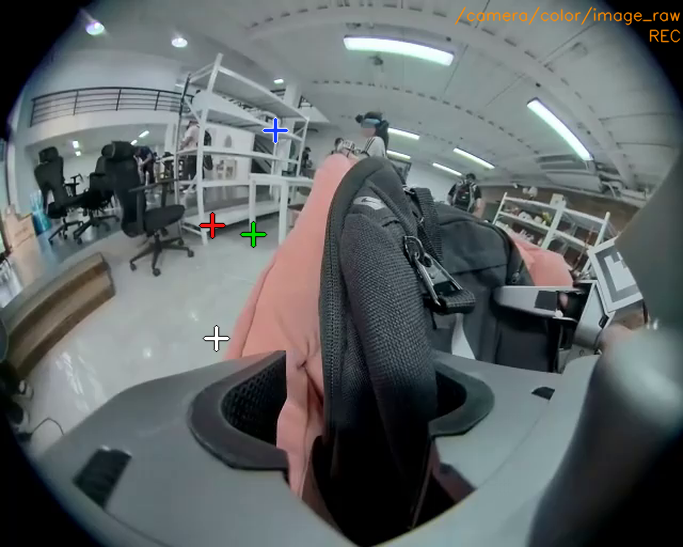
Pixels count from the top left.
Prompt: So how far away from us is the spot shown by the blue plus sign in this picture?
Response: 1.76 m

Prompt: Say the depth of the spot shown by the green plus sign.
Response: 1.81 m

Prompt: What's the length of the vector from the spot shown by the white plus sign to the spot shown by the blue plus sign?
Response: 2.63 m

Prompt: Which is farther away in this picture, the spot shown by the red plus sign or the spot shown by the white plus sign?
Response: the spot shown by the red plus sign

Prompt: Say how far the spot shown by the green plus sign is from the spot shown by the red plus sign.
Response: 0.49 m

